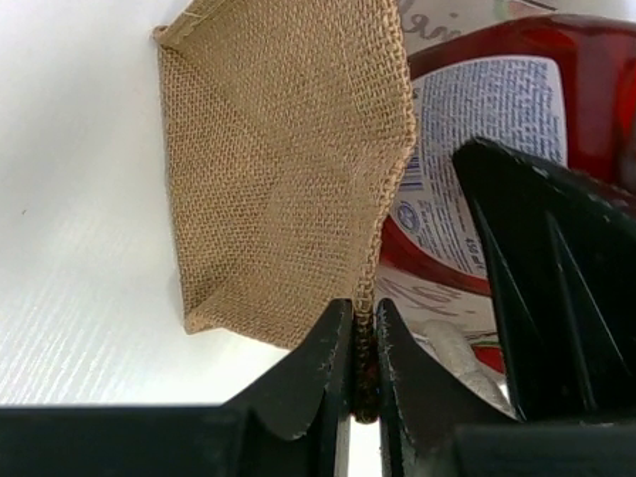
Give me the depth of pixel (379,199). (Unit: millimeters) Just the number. 137
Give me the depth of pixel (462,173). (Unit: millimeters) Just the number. 153
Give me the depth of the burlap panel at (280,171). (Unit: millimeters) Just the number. 186
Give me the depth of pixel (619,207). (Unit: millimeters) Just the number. 116
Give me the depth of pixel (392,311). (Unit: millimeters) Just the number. 133
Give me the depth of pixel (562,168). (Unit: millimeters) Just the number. 134
